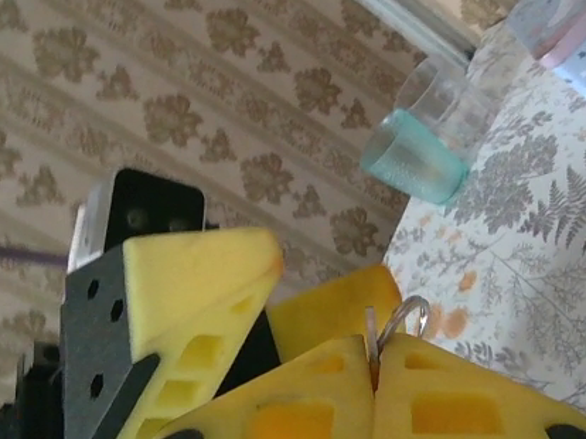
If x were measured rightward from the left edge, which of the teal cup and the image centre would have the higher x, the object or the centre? the object
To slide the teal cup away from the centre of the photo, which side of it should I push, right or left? left
